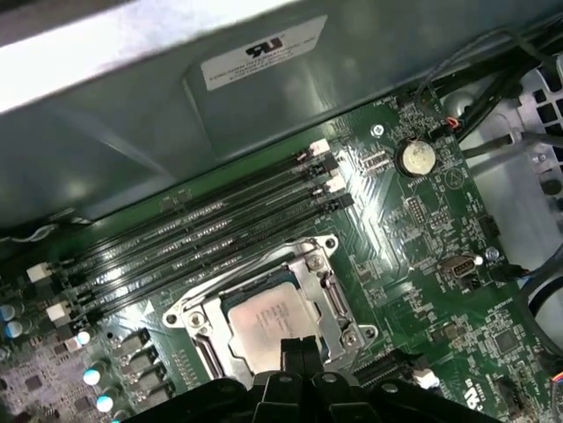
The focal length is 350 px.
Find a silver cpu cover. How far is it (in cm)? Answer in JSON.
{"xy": [284, 294], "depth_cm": 18.3}
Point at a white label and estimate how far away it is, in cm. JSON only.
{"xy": [231, 66], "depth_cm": 8.0}
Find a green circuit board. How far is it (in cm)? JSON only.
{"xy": [405, 224], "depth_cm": 20.1}
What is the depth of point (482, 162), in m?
0.23
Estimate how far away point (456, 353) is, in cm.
20.4
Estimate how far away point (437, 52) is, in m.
0.16
